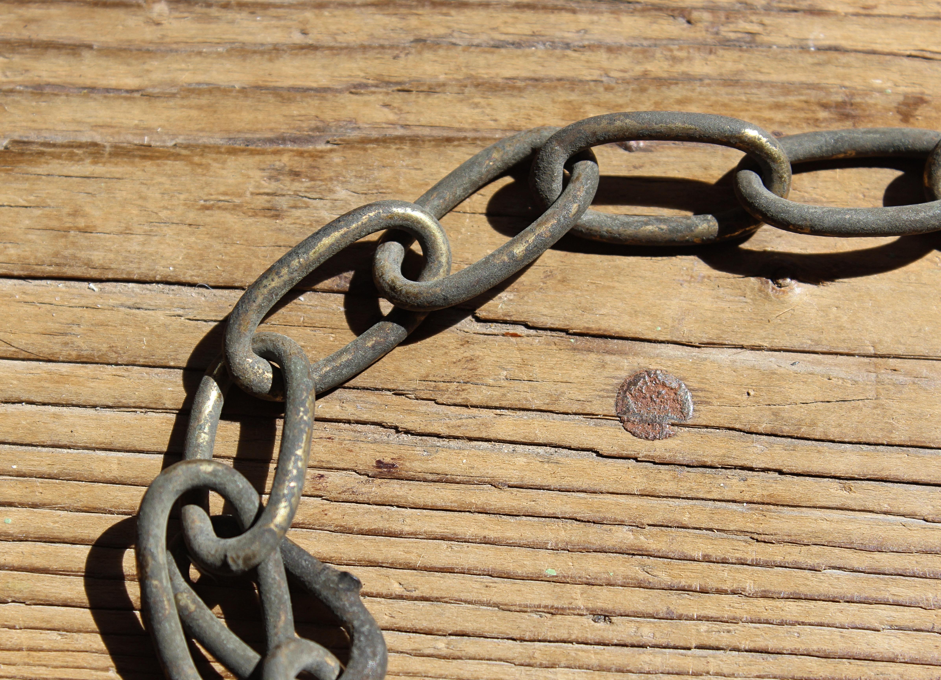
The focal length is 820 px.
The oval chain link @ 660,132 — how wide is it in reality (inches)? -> 0.6
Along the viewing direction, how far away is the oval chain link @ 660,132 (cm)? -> 10.0
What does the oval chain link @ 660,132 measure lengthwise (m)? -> 0.032
